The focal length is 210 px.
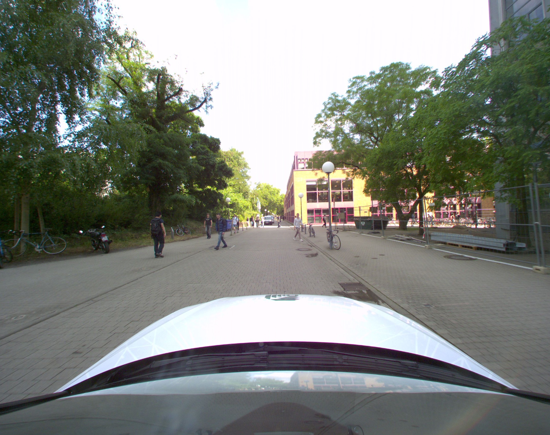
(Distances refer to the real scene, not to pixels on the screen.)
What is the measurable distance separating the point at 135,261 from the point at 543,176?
13.2m

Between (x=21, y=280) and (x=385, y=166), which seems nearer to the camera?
(x=21, y=280)

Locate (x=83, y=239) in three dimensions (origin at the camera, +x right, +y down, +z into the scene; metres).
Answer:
(-9.89, 1.16, 10.42)

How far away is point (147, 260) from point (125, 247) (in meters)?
4.42

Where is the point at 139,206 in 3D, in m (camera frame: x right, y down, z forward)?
(-9.14, -0.60, 13.51)

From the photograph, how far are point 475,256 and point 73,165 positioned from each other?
1345 cm

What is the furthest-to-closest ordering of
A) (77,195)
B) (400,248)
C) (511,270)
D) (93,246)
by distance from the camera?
(77,195) > (93,246) > (400,248) > (511,270)

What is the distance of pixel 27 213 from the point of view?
7.88m

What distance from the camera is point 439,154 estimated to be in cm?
749

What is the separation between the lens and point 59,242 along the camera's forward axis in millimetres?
9569

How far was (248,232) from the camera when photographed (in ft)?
74.3

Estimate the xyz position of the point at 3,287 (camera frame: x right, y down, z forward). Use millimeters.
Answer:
(-6142, 1562, 4584)

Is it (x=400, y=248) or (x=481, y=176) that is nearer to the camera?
(x=481, y=176)

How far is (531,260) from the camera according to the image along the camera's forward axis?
18.3 ft

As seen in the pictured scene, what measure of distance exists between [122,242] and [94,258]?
14.1 ft

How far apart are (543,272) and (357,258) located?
4.11 meters

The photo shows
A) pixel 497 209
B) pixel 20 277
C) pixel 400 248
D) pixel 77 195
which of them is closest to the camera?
pixel 20 277

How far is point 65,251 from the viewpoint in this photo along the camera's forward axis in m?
8.63

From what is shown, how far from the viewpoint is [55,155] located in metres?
6.56

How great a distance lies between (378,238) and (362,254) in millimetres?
4632

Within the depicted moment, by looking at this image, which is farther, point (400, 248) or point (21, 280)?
point (400, 248)

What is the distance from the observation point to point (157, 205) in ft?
51.7

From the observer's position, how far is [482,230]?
20055 mm
